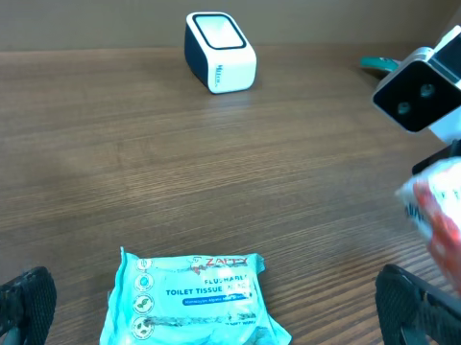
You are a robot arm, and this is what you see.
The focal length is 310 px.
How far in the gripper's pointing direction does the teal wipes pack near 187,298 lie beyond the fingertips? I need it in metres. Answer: About 0.087 metres.
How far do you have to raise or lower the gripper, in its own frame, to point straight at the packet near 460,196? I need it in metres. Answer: Up: 0.020 metres.
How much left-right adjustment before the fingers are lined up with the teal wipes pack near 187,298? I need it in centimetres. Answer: Left: 2.0 centimetres.
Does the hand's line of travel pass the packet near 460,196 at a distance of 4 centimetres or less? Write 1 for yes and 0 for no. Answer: 0
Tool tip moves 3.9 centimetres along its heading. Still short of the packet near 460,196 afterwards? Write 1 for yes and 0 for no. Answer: 0
